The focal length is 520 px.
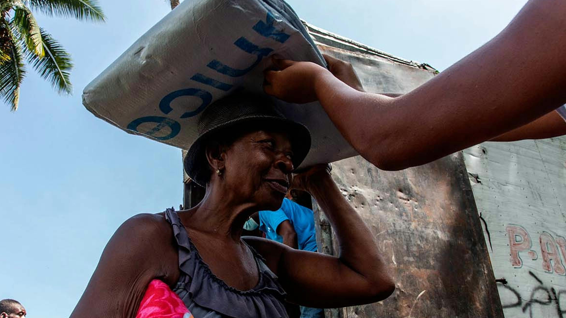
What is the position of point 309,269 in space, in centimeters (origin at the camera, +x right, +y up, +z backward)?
(11, -48, -224)

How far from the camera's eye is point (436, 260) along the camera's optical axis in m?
3.98

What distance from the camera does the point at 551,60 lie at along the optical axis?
99 cm

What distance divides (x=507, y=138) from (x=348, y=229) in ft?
2.66

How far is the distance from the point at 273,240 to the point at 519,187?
11.8 ft

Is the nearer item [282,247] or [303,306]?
[282,247]

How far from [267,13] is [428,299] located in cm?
277

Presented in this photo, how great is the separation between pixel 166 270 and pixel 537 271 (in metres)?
4.00

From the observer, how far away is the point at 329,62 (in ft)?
6.84

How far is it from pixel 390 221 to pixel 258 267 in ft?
7.09

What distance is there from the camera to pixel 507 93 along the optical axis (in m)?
1.04

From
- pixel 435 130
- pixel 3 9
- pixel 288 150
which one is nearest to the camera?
pixel 435 130

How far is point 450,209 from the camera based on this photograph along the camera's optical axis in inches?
172

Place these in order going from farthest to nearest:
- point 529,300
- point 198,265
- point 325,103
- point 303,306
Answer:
point 529,300 → point 303,306 → point 198,265 → point 325,103

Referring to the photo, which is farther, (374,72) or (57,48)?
(57,48)

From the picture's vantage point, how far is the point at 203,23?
1.67m

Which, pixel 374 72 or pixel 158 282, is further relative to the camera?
pixel 374 72

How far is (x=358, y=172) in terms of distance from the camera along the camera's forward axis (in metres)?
4.14

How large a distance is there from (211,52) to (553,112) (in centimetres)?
111

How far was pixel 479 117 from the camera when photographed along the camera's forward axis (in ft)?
3.54

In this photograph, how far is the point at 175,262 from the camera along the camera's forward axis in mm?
1715

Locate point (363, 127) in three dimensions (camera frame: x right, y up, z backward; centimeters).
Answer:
(19, 7, -125)

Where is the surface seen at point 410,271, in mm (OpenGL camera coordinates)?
(933, -826, -3822)
